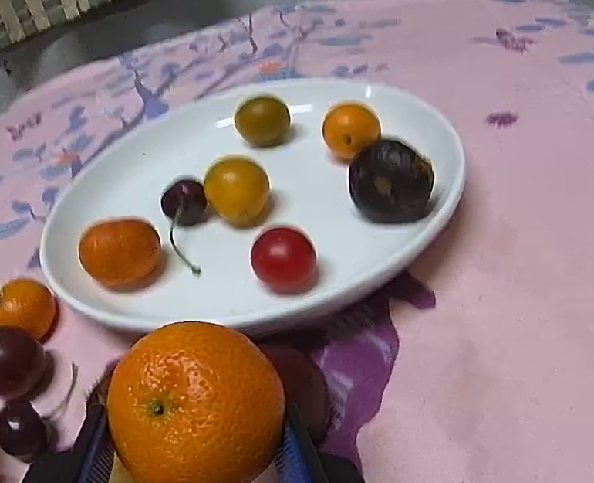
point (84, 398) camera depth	8 in
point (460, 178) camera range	9 in
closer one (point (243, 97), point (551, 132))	point (551, 132)
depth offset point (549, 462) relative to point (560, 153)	-5 in
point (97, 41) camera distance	43 in
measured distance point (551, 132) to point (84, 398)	13 in
